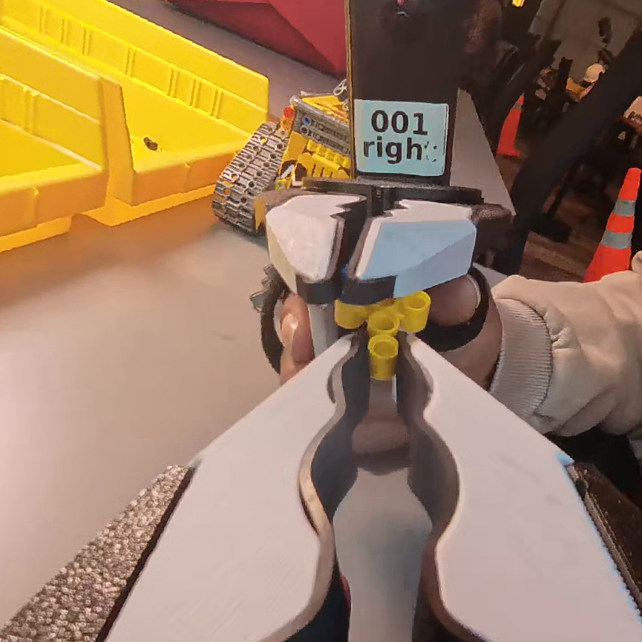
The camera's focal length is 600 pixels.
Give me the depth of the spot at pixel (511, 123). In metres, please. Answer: I'd say 4.683 metres.
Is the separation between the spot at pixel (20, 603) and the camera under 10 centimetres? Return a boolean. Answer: false
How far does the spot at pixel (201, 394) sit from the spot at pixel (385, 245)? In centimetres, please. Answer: approx 22.0 centimetres
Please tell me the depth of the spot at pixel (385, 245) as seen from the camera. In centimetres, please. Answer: It's about 14.3 centimetres away.
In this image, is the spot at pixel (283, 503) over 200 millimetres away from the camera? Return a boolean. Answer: false
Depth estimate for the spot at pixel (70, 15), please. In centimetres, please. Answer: Maybe 64.5 centimetres.
